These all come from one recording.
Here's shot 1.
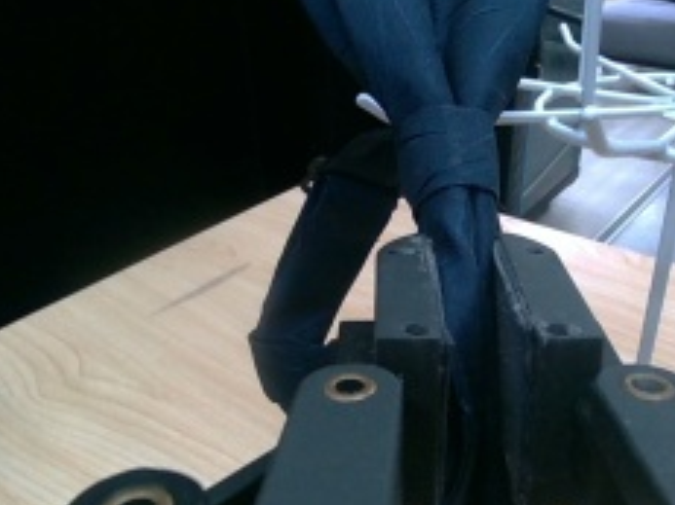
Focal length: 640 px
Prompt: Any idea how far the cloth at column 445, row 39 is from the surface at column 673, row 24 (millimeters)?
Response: 2971 millimetres.

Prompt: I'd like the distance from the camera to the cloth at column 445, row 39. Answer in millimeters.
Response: 117 millimetres.

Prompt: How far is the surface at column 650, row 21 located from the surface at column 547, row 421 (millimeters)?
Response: 2987 millimetres.

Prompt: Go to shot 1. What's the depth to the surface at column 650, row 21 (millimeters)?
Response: 2567 millimetres.

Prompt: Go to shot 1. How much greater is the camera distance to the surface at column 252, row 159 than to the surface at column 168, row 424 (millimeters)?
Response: 1141 millimetres.

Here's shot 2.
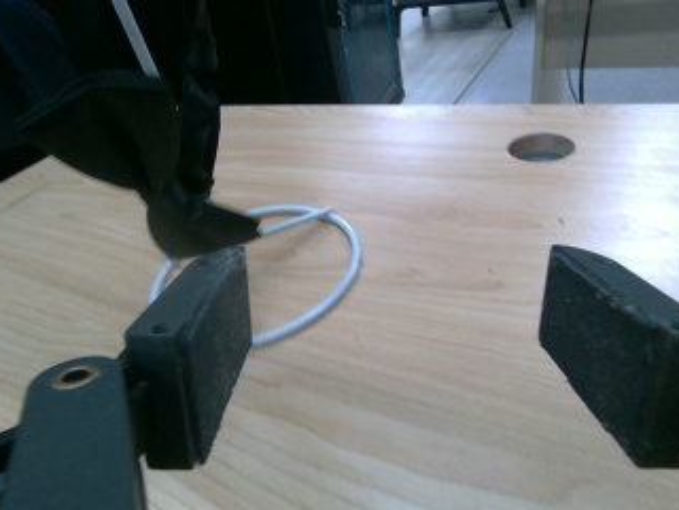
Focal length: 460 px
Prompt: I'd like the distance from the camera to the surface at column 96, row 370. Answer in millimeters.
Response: 66 millimetres.

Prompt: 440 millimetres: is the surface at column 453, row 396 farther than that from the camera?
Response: No.

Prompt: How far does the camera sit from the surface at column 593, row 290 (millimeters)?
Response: 81 millimetres.

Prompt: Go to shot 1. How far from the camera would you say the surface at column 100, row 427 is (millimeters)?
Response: 371 millimetres.

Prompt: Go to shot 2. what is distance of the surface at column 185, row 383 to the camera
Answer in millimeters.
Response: 70 millimetres.

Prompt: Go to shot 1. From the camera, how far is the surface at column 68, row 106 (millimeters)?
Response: 1147 millimetres.

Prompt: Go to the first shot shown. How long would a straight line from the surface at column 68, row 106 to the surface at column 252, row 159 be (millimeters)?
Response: 449 millimetres.

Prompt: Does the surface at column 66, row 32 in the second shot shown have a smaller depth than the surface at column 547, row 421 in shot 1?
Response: No.

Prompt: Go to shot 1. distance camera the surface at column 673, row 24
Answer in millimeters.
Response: 2558 millimetres.

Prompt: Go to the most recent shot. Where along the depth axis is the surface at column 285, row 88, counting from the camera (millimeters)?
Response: 1447 millimetres.

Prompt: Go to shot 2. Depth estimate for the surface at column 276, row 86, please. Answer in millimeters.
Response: 1394 millimetres.

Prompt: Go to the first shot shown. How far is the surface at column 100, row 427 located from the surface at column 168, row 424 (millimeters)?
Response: 37 millimetres.

